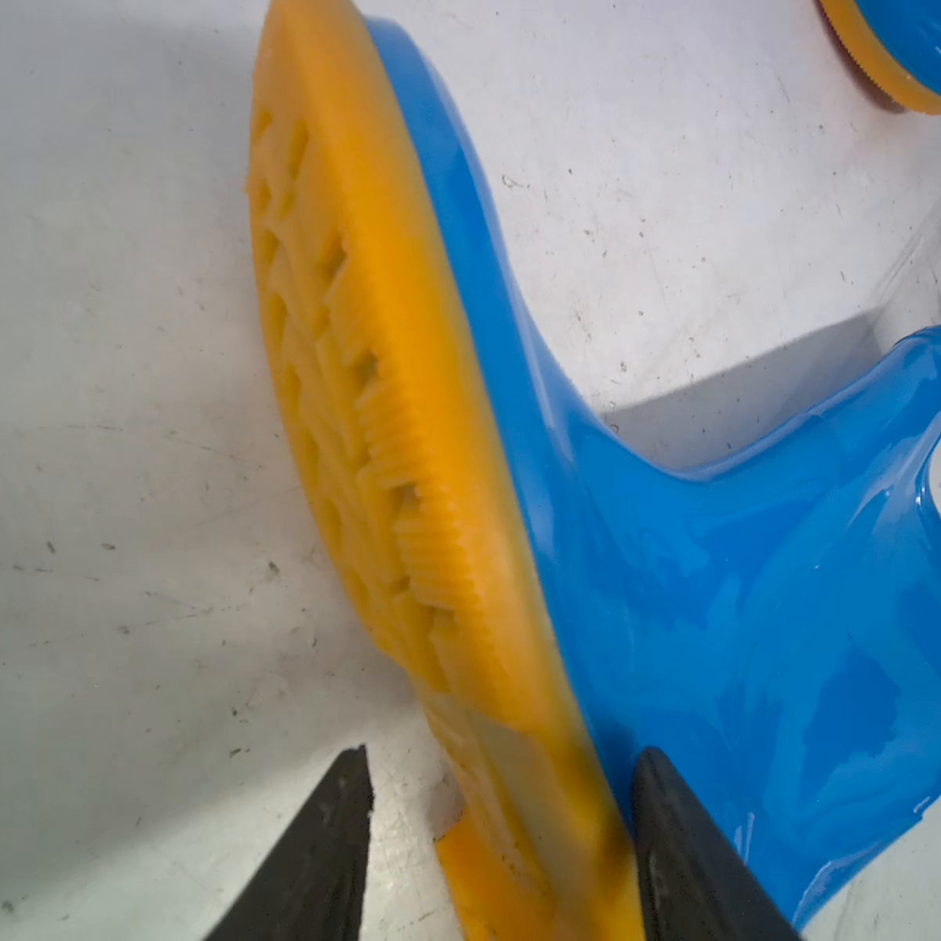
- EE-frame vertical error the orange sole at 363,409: 2.4in up
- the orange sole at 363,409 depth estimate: 3.0in
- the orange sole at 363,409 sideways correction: 0.6in to the left
